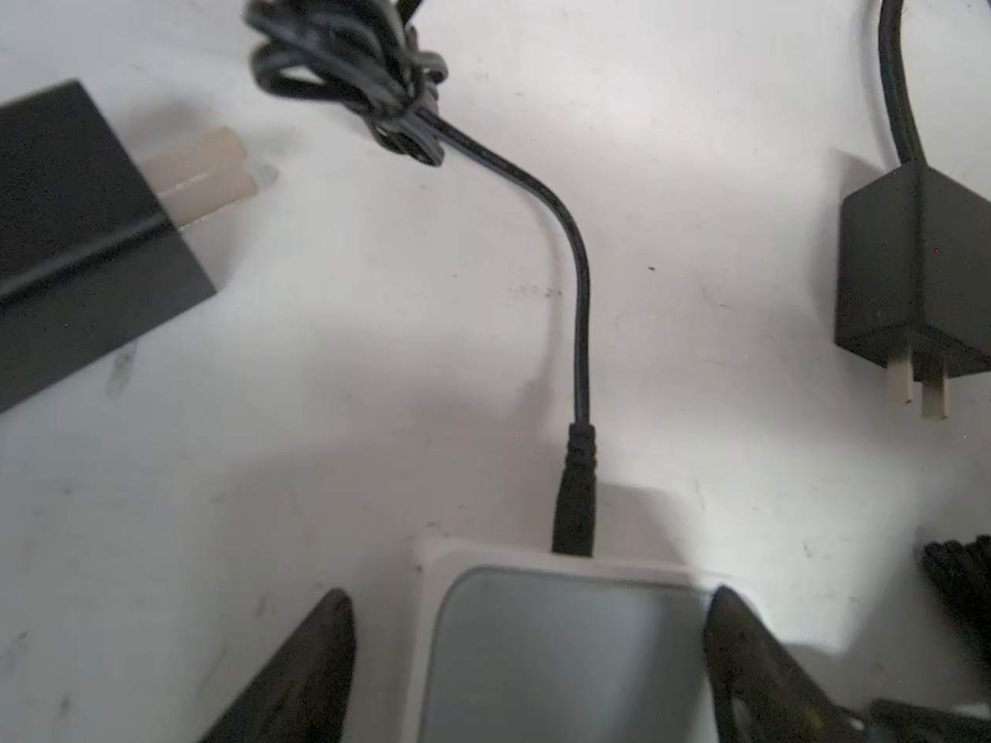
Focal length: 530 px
If a divider were set up midway between the small black wall adapter seen at 922,279 and the thin black power lead seen at 579,376, which compartment would the thin black power lead seen at 579,376 end up in, from the camera's view: right or left? Answer: Left.
Seen by the camera, which item is not farther left, the thin black power lead seen at 579,376 or the small black wall adapter seen at 922,279? Answer: The small black wall adapter.
